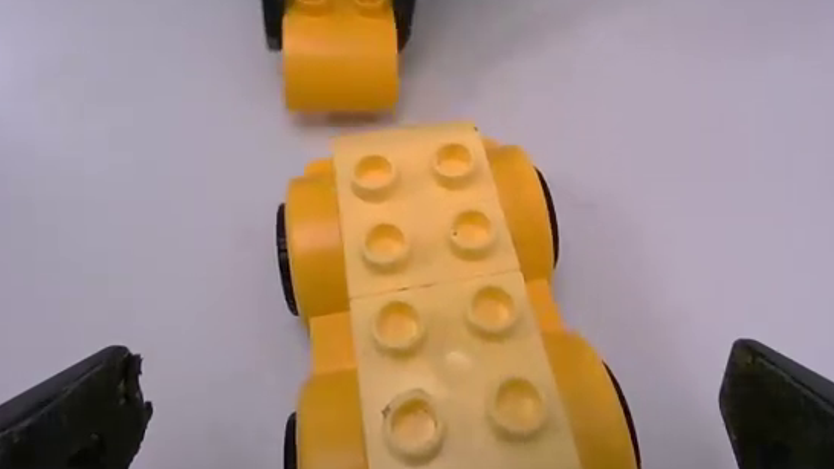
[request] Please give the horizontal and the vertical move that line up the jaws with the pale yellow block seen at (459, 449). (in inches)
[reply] right by 0.2 in and down by 0.3 in
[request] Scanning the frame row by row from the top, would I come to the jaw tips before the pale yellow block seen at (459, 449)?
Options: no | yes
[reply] yes
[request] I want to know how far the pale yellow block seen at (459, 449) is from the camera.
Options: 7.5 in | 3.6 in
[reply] 3.6 in
